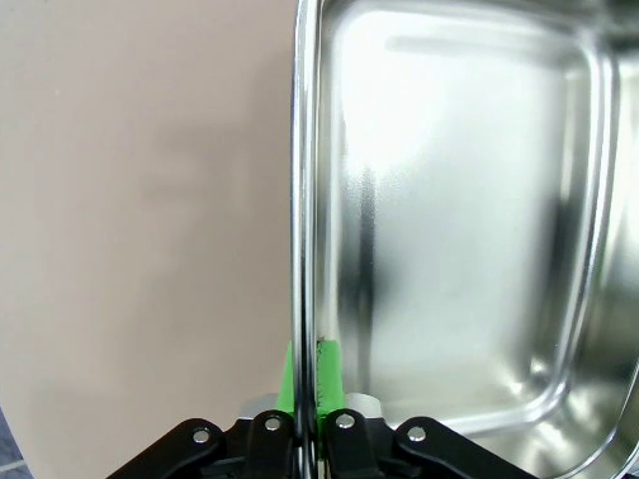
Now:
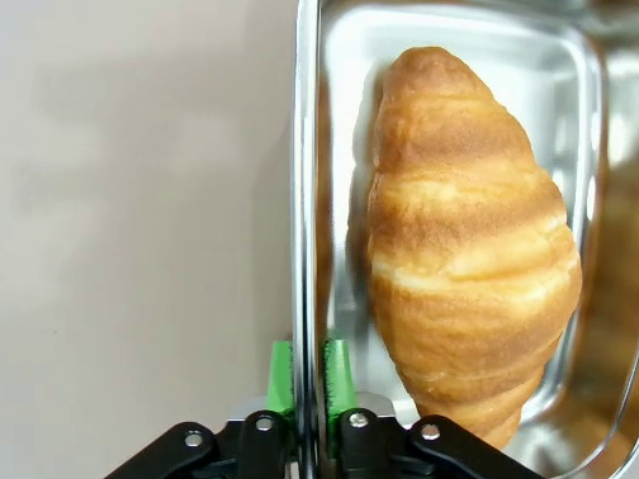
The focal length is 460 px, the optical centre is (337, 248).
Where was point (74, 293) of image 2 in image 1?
[124, 223]
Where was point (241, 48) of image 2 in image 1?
[196, 86]
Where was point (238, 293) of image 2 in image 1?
[208, 212]
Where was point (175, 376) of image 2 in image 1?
[179, 266]
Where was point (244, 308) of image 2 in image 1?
[212, 220]
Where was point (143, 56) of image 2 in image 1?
[150, 96]
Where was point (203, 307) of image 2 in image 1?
[191, 222]
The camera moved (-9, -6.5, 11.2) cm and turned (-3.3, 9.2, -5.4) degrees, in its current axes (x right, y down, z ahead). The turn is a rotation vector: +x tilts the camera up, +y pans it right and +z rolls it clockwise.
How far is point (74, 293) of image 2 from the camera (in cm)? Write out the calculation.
Same point in image 1: (124, 223)
Lens distortion: too large to triangulate
Depth ≈ 14.6 cm
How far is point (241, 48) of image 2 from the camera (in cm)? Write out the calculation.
Same point in image 1: (196, 86)
Lens distortion: too large to triangulate
Depth ≈ 13.4 cm
